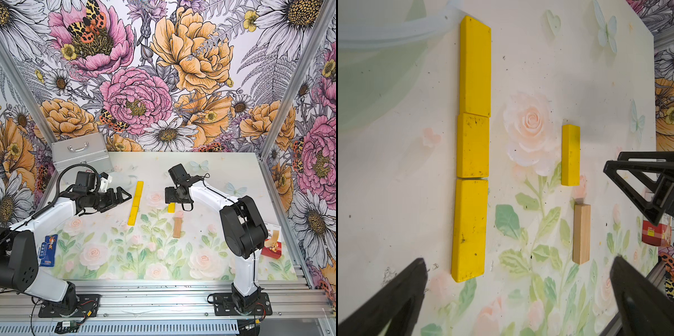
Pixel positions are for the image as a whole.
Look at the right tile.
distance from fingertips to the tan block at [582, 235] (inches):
9.4
